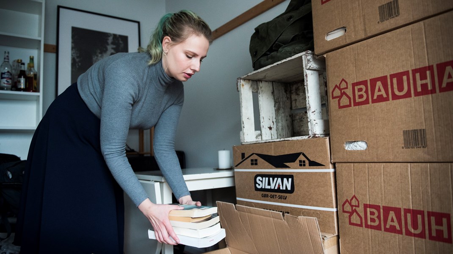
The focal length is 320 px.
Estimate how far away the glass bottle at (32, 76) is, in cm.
240.4
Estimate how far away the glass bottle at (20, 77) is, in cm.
235.2
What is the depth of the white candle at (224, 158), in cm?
167.8
